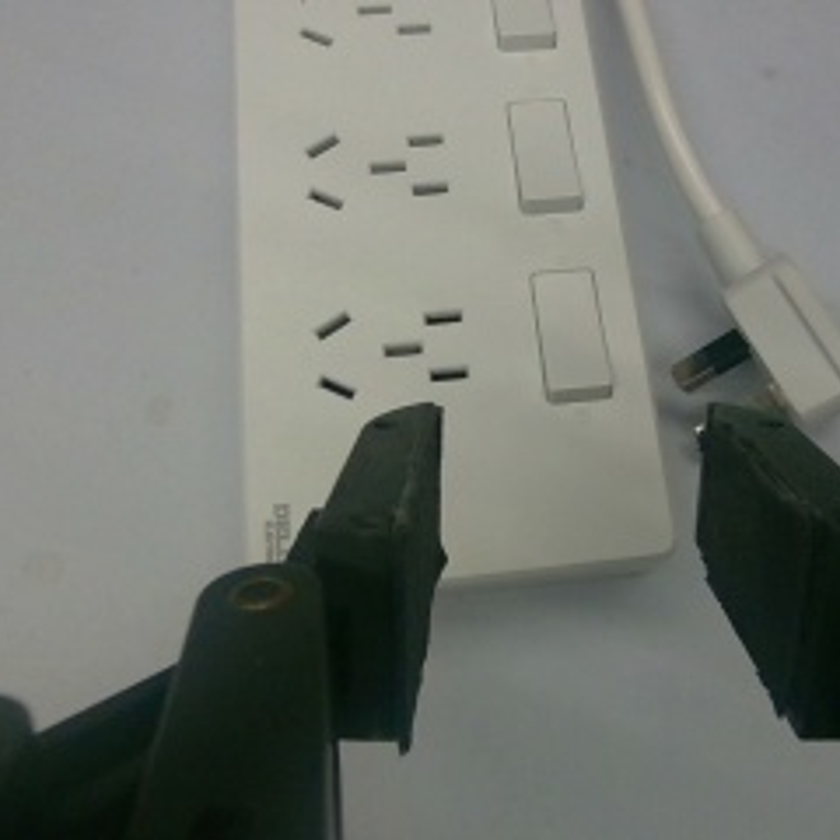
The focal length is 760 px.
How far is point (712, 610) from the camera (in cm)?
17.3
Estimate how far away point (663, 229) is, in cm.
19.8
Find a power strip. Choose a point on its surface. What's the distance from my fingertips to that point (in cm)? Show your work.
Where the fingertips would meet: pixel (562, 463), depth ≈ 11.2 cm
Power strip: pixel (439, 285), depth ≈ 16.5 cm
Forward = object depth − fingertip depth = 16.5 − 11.2 = 5.3 cm
Right of the fingertips ≈ -2.3 cm
Down from the fingertips ≈ -3.5 cm
Straight-line distance = √(forward² + right² + down²) = √(5.3² + (-2.3)² + (-3.5)²) = 6.8 cm
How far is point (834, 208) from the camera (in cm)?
20.3
